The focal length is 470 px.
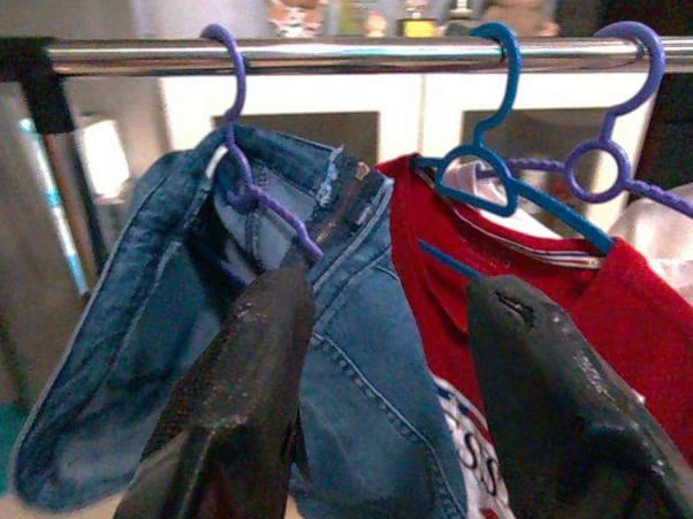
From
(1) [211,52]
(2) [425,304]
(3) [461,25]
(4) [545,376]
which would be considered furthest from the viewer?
(3) [461,25]

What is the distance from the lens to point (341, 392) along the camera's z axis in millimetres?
264

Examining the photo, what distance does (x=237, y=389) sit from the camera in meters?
0.063

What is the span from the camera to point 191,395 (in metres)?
0.064

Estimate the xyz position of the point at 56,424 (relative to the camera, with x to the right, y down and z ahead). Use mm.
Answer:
(-166, 94, 267)

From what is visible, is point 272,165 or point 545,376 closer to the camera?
point 545,376

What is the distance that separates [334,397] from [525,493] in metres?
0.199

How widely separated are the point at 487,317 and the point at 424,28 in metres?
0.912

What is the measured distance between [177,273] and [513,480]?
0.875 ft

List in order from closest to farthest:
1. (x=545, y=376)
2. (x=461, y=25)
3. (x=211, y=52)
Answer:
(x=545, y=376) → (x=211, y=52) → (x=461, y=25)

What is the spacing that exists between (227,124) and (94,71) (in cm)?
7.3

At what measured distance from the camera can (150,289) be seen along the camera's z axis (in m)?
0.289

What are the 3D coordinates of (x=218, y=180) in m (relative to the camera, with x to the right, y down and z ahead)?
(-0.079, -0.049, 0.287)

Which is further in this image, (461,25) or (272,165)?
(461,25)

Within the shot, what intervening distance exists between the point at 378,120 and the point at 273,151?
0.431m

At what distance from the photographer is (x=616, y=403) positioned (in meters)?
0.061

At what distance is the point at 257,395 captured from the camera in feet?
0.207

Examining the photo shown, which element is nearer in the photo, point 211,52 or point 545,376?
point 545,376

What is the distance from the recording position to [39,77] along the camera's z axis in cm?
24.9

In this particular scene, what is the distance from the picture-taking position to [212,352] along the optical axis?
71 millimetres

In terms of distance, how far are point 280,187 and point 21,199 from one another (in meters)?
0.803

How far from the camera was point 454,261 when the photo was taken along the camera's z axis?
0.314 meters

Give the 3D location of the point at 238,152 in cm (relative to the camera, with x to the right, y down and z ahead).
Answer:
(-6.3, -6.3, 27.5)
